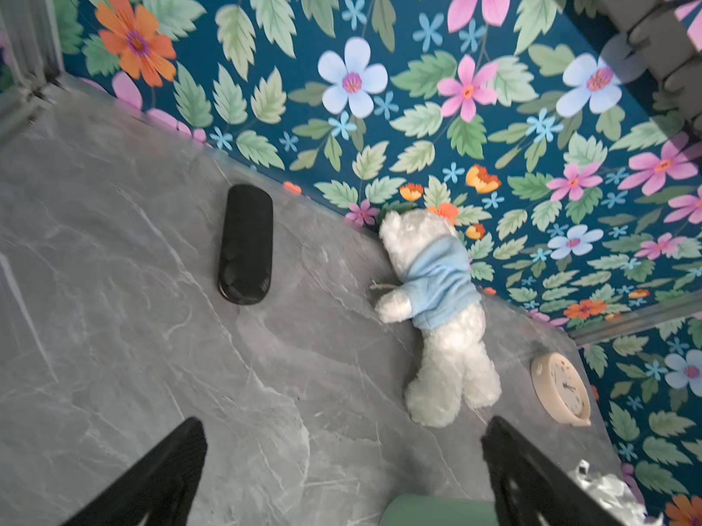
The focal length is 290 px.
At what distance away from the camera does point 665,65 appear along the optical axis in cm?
30.5

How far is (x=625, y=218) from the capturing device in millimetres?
515

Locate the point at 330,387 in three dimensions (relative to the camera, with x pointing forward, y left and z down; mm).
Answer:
(369, 27, 147)

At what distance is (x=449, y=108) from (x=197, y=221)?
359mm

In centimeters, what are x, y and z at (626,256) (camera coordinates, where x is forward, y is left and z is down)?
(58.1, -54.3, -1.2)

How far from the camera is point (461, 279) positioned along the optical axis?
0.429m

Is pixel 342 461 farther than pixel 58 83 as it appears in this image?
No

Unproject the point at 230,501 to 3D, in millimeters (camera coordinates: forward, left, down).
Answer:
(268, 111, 206)

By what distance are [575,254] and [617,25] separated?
39.7 centimetres

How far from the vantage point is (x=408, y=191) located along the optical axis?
0.492 metres

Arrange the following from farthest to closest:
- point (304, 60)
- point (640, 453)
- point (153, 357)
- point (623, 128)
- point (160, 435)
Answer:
point (640, 453) > point (623, 128) > point (304, 60) > point (153, 357) > point (160, 435)

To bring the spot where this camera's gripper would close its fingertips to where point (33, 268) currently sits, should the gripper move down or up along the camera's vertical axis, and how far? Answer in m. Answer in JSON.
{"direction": "up", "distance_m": 0.047}

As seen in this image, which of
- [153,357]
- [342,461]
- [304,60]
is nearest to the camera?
[153,357]

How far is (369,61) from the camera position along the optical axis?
0.360 meters

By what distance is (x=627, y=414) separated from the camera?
70.5 cm

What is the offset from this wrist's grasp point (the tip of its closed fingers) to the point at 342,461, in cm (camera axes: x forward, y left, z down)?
(24.1, 0.9, 16.3)

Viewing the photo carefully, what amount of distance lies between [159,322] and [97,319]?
50 millimetres

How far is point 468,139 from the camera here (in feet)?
1.388

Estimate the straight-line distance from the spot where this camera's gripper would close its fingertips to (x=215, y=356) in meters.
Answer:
0.270

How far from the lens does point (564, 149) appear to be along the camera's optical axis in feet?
1.405

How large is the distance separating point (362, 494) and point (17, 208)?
17.86 inches

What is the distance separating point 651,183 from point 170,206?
2.323ft

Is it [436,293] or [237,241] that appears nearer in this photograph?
[237,241]

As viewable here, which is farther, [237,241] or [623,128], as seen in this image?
[623,128]

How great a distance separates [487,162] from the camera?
0.448 metres

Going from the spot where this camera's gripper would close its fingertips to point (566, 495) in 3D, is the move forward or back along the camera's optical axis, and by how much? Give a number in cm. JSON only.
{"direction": "back", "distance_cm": 3.2}

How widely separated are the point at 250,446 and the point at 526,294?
649 mm
